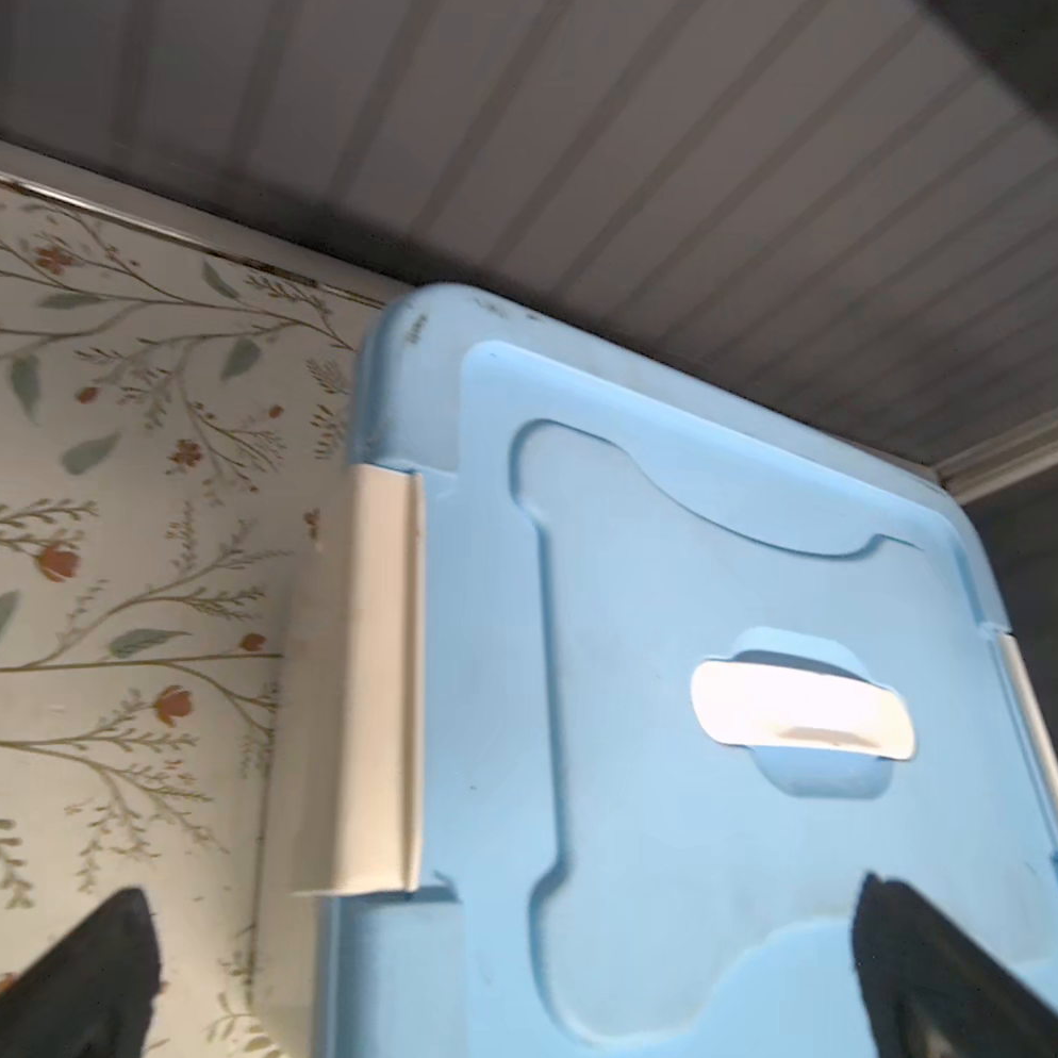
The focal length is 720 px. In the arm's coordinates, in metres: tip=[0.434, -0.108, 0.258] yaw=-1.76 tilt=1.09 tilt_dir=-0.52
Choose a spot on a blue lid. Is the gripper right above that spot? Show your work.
Blue lid: at (602, 987)
Spot straight below the gripper: (319, 944)
Gap right in the image ≈ 0.067 m
Gap up in the image ≈ -0.008 m
Image right, in the arm's axes = (cos(yaw), sin(yaw)) = (cos(-1.76), sin(-1.76)) = (-0.188, -0.982)
Image up, in the arm's axes = (-sin(yaw), cos(yaw)) = (0.982, -0.188)
Move = gap right × image right + gap up × image up = 0.067 × (-0.188, -0.982) + (-0.008) × (0.982, -0.188) = (-0.020, -0.064) m
Goal = tip + move = (0.434, -0.108) + (-0.020, -0.064) = (0.414, -0.172) m
Distance to move = √((-0.020)² + (-0.064)²) = 0.067 m
Lined up (within 0.02 m)? 0.067 ≥ 0.02, so no
